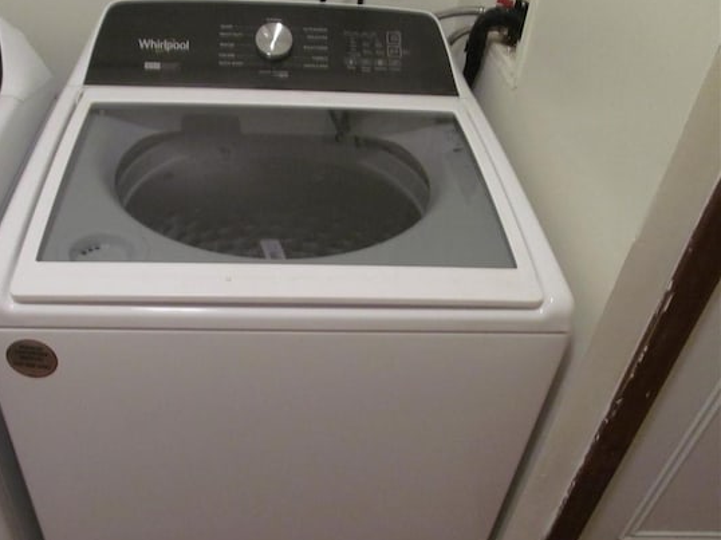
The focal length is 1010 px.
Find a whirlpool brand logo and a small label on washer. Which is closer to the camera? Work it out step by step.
Whirlpool brand logo: pixel (164, 44), depth ≈ 150.1 cm
Small label on washer: pixel (31, 358), depth ≈ 117.5 cm
Comparison: 117.5 < 150.1
Closer to the camera: small label on washer
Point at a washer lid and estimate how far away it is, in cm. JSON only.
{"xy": [283, 253], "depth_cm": 149.2}
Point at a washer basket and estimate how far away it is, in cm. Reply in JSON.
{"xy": [272, 189], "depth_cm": 153.0}
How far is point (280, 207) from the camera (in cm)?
153.3
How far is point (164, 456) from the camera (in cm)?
129.0
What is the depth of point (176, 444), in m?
1.274
